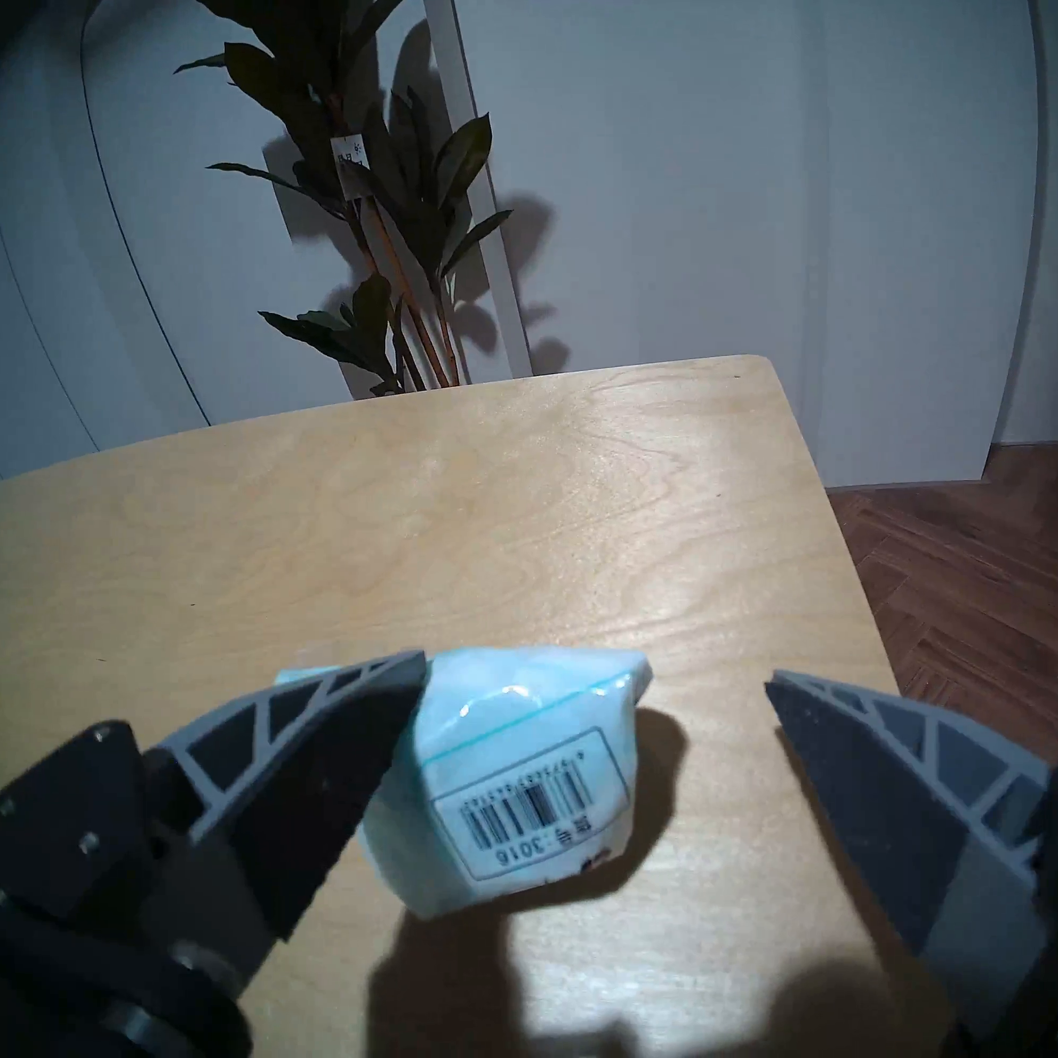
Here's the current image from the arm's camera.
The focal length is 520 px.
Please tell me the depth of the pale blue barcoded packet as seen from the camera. 3.8 inches
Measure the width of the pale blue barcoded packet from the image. 1.9 inches
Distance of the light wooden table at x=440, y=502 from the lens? 10.1 inches
